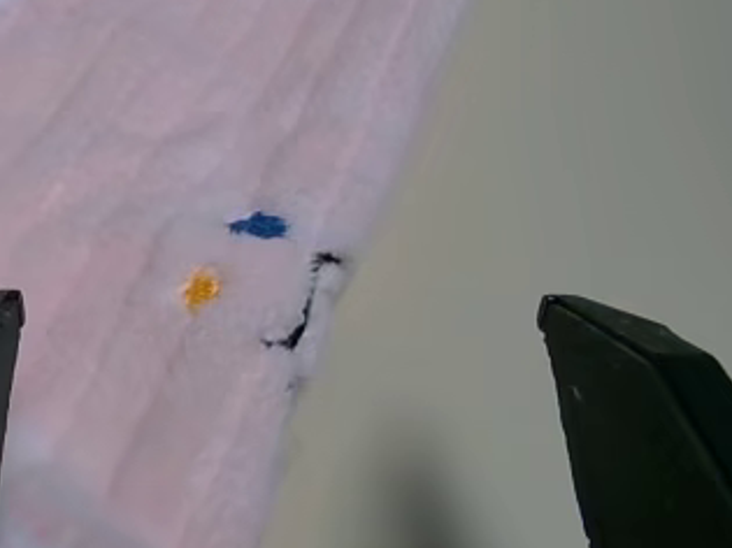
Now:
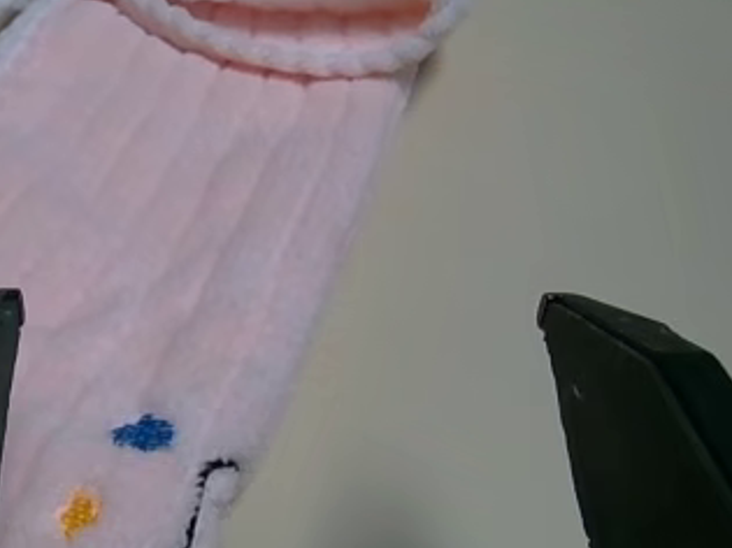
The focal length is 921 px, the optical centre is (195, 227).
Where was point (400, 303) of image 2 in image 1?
[491, 133]
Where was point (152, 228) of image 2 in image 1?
[250, 56]
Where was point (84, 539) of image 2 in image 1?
[209, 310]
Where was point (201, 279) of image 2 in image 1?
[300, 101]
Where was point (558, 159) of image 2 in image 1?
[640, 15]
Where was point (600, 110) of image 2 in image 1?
out of view
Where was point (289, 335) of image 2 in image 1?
[387, 153]
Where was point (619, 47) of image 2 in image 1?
out of view
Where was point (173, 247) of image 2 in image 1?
[271, 72]
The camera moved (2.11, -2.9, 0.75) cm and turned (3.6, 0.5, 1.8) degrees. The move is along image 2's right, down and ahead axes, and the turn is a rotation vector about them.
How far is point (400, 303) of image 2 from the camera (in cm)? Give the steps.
Match in image 1: (491, 133)
Lens distortion: small
Without the rotation = (491, 133) rotated by (-3.6, -0.5, -1.8) degrees = (479, 182)
Parallax in y = 182 − 303 = -121 px
Pixels from centre = 182 − 227 = -45 px
Depth = (focal length × move down − pixels from centre × move ahead) ÷ parallax = (921 × (-2.9) − (-45) × 0.75) ÷ (-121) = (-2670.9 − (-33.75)) ÷ (-121) = -2637.15 ÷ (-121) = 21.8 cm
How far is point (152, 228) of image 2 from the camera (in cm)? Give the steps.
Match in image 1: (250, 56)
Lens distortion: small
Without the rotation = (250, 56) rotated by (-3.6, -0.5, -1.8) degrees = (237, 114)
Parallax in y = 114 − 228 = -114 px
Pixels from centre = 114 − 227 = -113 px
Depth = (focal length × move down − pixels from centre × move ahead) ÷ parallax = (921 × (-2.9) − (-113) × 0.75) ÷ (-114) = (-2670.9 − (-84.75)) ÷ (-114) = -2586.15 ÷ (-114) = 22.7 cm
